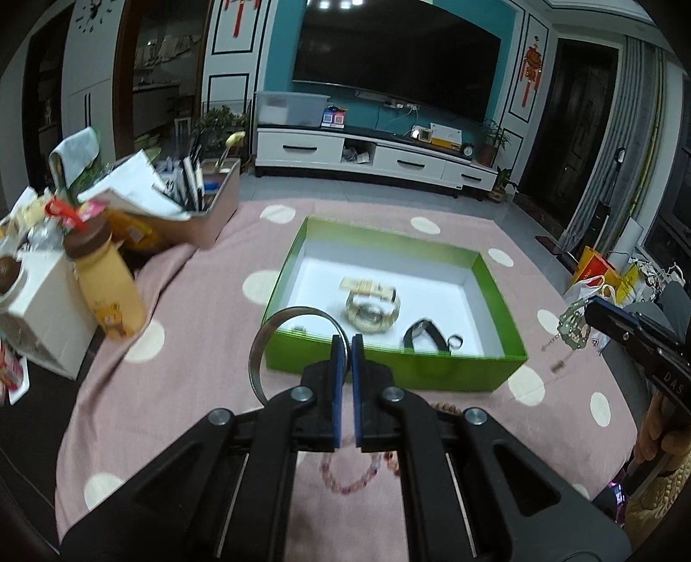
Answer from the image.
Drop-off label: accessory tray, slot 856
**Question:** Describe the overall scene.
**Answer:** A table covered with a pink cloth with white spots stands in a living room, with an open green box of small accessories on it. Containers and stationery are crowded on the left, and a second gripper reaches in from the right. In the background, a large television hangs on a teal wall above a white cabinet.

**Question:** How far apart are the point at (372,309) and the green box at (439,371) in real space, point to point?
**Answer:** 12.1 cm.

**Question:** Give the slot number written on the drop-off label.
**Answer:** The slot number is 856.

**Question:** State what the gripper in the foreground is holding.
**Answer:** It is holding a thin, silvery ring-shaped band.

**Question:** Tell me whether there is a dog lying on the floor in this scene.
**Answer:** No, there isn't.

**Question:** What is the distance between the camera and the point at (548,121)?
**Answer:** 187.7 cm.

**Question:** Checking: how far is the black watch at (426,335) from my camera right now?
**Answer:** 32.9 cm.

